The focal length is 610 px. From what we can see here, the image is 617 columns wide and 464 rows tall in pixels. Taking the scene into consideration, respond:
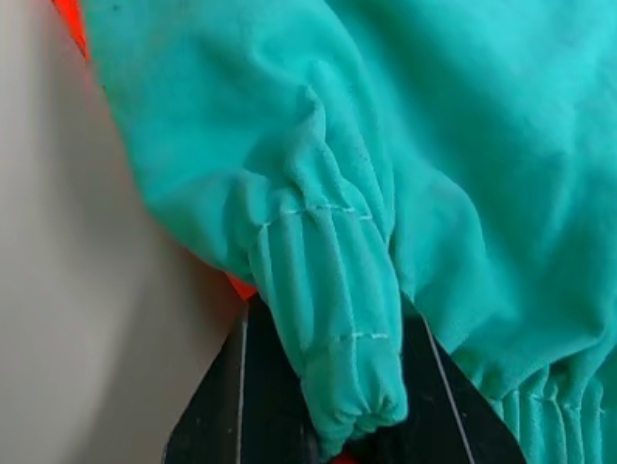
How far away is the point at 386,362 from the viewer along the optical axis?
0.210 ft

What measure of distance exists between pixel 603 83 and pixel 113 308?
102 millimetres

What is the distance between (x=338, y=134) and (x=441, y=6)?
0.041 m

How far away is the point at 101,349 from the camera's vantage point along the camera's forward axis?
0.091 metres

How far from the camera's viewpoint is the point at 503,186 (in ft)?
0.337

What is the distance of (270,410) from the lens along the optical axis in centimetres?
6.1

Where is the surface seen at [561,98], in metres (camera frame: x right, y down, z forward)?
(0.046, -0.024, 0.112)

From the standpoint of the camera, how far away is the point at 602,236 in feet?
0.340

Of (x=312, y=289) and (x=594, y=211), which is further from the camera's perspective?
(x=594, y=211)

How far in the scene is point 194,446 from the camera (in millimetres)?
61

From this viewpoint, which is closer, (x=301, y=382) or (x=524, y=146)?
(x=301, y=382)

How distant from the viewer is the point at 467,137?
103mm

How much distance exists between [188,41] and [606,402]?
90 millimetres

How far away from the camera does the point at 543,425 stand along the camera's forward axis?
101mm

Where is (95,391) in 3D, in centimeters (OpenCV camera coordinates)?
(-3.1, 2.4, 8.9)

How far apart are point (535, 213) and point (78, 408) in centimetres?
7.8

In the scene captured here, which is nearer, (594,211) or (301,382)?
(301,382)

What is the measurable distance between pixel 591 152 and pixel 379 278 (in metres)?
0.060

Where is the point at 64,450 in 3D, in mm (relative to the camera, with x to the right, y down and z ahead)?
(-34, 31, 84)

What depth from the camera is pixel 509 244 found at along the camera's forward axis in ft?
0.337

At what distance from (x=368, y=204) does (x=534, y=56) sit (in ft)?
0.181
